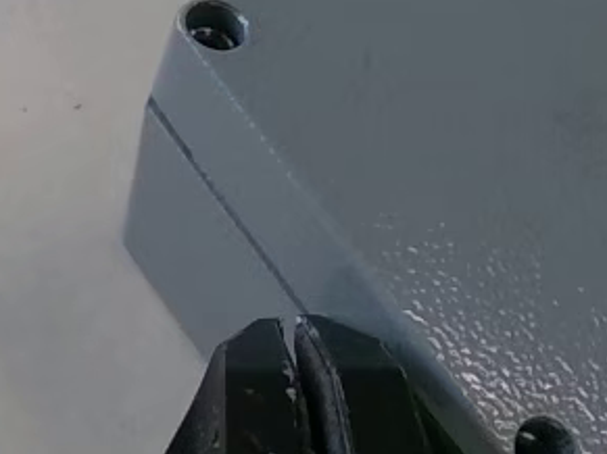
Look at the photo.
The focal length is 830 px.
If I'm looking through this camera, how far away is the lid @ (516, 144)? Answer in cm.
I'd estimate 10.5 cm.
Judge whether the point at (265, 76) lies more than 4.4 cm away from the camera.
yep
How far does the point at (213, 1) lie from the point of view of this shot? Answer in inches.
3.9 in or so.
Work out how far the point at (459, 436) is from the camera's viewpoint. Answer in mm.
Roughly 90 mm.
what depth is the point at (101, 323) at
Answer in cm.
About 13.3 cm from the camera.
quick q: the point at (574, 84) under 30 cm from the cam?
yep
